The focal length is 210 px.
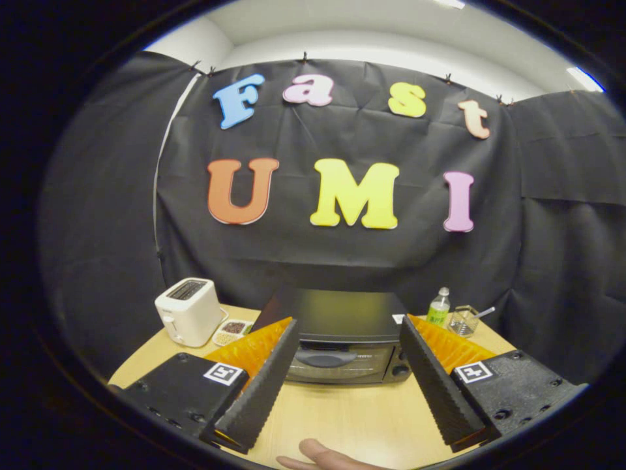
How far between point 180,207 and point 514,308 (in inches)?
66.72

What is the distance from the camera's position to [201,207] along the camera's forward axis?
800 millimetres

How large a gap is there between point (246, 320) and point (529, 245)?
1.286m

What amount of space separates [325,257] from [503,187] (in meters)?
0.957

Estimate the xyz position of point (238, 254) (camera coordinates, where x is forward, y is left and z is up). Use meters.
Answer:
(0.806, 0.304, -0.089)

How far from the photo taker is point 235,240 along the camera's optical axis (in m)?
0.806

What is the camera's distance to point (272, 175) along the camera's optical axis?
0.808 metres

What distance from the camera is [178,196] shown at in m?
0.784

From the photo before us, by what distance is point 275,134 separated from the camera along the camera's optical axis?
802 millimetres

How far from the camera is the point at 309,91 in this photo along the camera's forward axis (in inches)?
30.74

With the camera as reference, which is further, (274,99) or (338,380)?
(274,99)

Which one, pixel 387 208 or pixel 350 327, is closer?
pixel 350 327

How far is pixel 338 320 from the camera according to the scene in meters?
0.378

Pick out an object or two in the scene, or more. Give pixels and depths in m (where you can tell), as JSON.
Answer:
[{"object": "black toaster oven", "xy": [340, 336], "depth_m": 0.323}, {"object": "small green-labelled bottle", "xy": [439, 308], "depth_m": 0.466}, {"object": "small dish", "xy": [233, 331], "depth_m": 0.527}, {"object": "clear glass cup", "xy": [464, 320]}, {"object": "wooden table", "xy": [345, 410]}, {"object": "white pop-up toaster", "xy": [188, 311], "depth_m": 0.426}]

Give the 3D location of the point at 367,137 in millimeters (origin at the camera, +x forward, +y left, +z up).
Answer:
(789, -215, 484)

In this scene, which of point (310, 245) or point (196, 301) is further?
point (310, 245)

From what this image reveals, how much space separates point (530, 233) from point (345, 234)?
936 mm

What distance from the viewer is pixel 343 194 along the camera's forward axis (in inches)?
31.43
